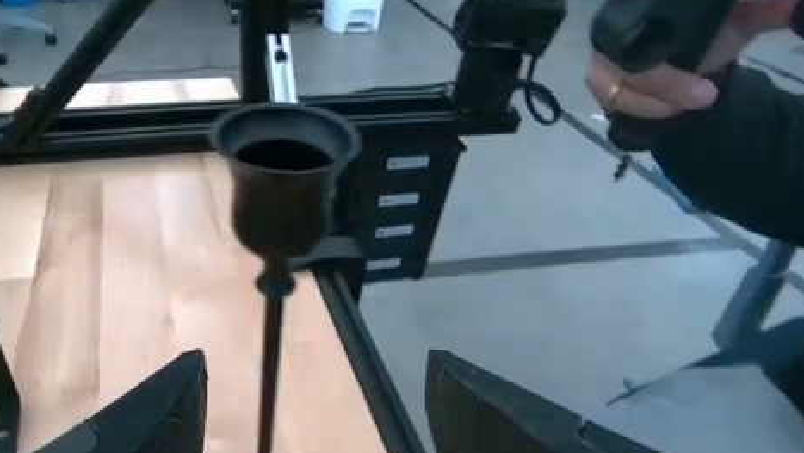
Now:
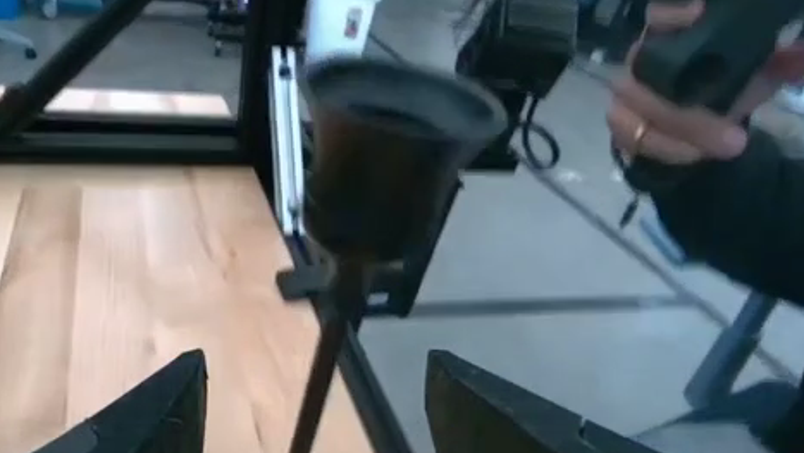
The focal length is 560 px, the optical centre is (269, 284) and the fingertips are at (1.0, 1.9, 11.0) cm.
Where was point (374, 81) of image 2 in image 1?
[270, 122]
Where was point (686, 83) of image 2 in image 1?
[637, 47]
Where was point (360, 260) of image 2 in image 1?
[282, 259]
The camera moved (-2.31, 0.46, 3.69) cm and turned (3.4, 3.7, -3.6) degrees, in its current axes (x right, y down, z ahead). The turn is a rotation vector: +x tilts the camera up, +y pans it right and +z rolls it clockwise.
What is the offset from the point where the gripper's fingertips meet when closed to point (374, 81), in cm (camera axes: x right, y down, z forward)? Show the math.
In image 1: (270, 122)
Lens distortion: small
With the camera's turn undone = (270, 122) rotated by (-3.4, -3.7, 3.6) degrees = (243, 156)
Disparity in x = 243 - 374 = -131 px
Pixels from centre = 243 - 269 = -26 px
Depth = (focal length * move right - pixels from centre * move ahead) / disparity = (560 * (-2.31) - (-26) * 3.69) / (-131) = (-1293.6 - (-95.94)) / (-131) = -1197.66 / (-131) = 9.1 cm
Right of the camera = (x - centre x) * depth / focal length = (374 - 269) * 9.1 / 560 = 1.7 cm
Down from the camera = (y - centre y) * depth / focal length = (81 - 284) * 9.1 / 560 = -3.3 cm
From the fingertips = (right, down, depth) - fingertips = (1.7, -3.3, 9.1) - (1.0, 1.9, 11.0) = (0.7, -5.2, -1.9) cm
Would closing now pinch that exact spot? no
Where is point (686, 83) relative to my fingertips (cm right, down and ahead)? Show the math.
In image 1: (637, 47)
Lens distortion: small
With the camera's turn undone = (637, 47) rotated by (-3.4, -3.7, 3.6) degrees = (592, 114)
Disparity in x = 592 - 686 = -94 px
Pixels from centre = 592 - 269 = 323 px
Depth = (focal length * move right - pixels from centre * move ahead) / disparity = (560 * (-2.31) - 323 * 3.69) / (-94) = (-1293.6 - 1191.87) / (-94) = -2485.47 / (-94) = 26.4 cm
Right of the camera: about 19.9 cm
Down from the camera: about -9.6 cm
From the fingertips = (right, down, depth) - fingertips = (19.9, -9.6, 26.4) - (1.0, 1.9, 11.0) = (18.9, -11.5, 15.4) cm
Would closing now pinch that exact spot? no
